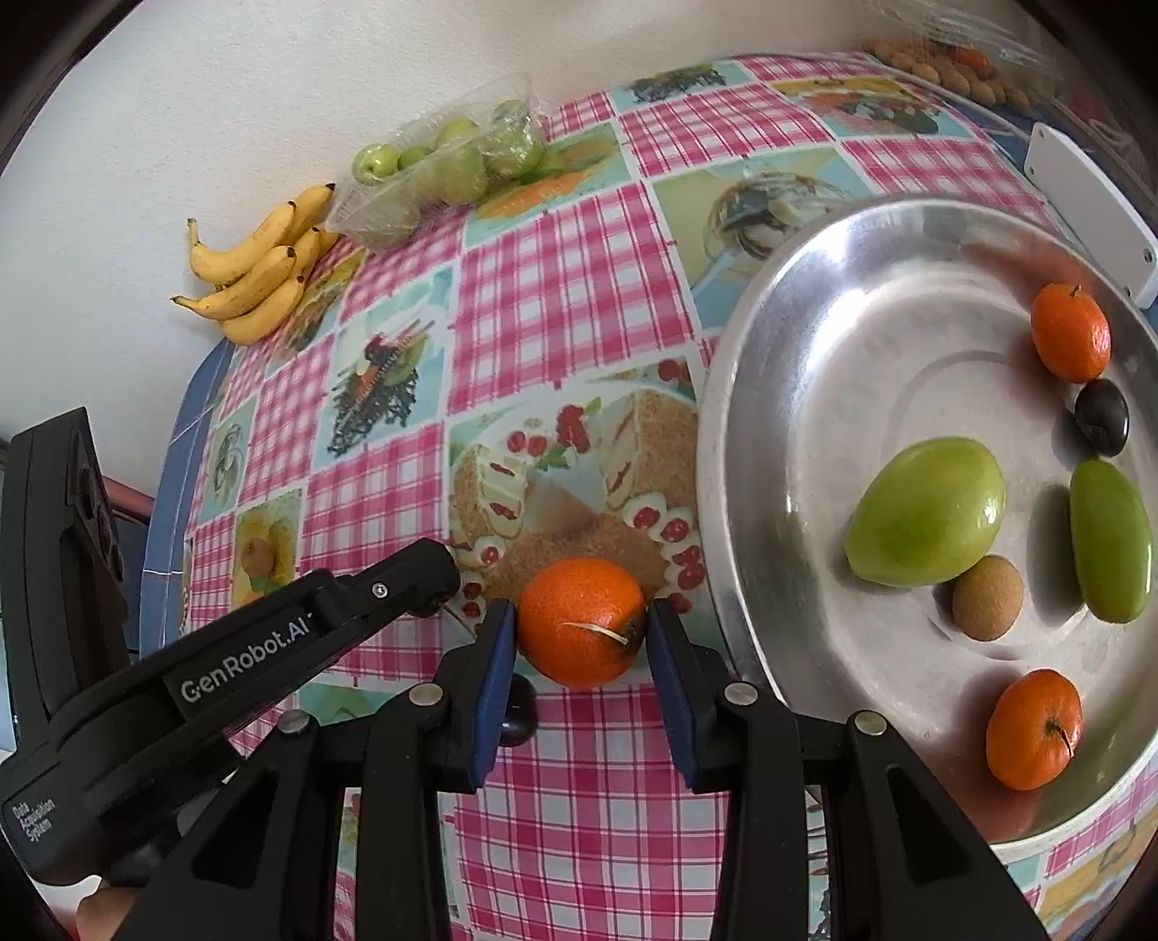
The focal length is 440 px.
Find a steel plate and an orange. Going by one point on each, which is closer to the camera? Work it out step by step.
Steel plate: at (882, 331), depth ≈ 13.3 cm
Orange: at (580, 612), depth ≈ 11.3 cm
Comparison: 11.3 < 13.3
Answer: orange
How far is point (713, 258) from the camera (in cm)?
17.7
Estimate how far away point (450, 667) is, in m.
0.09
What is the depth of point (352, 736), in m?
0.07
